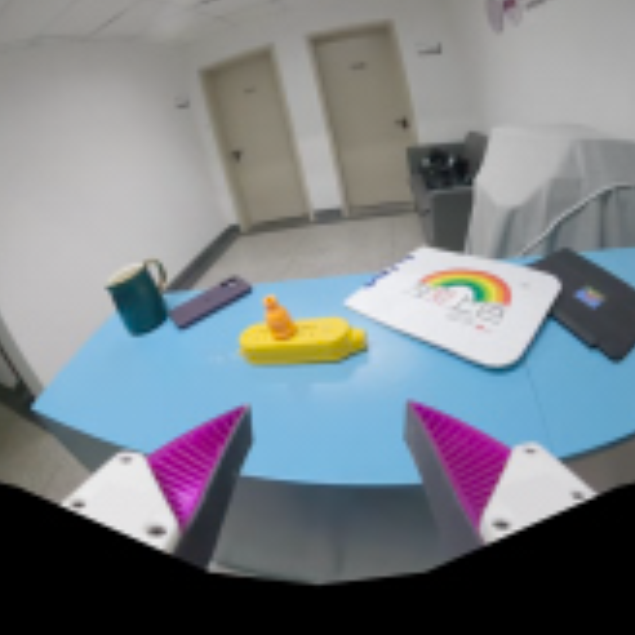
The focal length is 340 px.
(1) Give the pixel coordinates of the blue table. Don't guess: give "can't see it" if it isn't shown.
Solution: (350, 400)
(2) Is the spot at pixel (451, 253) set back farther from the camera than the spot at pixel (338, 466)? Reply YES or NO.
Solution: YES.
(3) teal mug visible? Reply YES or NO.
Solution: YES.
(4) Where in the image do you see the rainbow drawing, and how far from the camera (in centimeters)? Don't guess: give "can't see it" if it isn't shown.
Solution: (466, 303), 44.1 cm
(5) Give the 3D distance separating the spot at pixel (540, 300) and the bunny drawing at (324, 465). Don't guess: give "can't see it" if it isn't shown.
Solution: can't see it
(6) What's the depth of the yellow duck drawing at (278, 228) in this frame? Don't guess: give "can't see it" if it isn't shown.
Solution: can't see it
